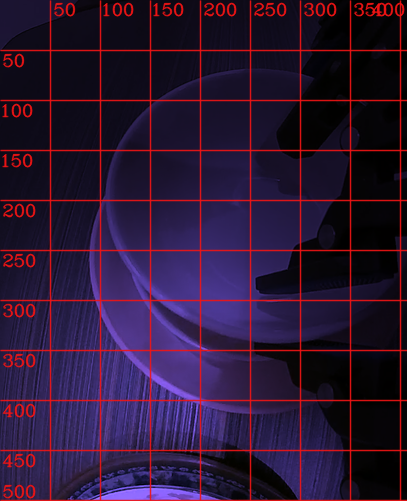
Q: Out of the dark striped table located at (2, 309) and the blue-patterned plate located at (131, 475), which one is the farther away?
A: dark striped table
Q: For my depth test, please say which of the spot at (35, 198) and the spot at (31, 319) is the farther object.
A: spot at (35, 198)
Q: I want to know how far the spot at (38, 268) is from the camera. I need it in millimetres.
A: 213
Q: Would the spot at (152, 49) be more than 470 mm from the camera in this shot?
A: no
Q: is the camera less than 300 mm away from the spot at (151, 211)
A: yes
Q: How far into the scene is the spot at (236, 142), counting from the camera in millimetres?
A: 168
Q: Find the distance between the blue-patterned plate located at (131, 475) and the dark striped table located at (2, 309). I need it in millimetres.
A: 156
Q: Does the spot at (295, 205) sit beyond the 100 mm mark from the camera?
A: yes
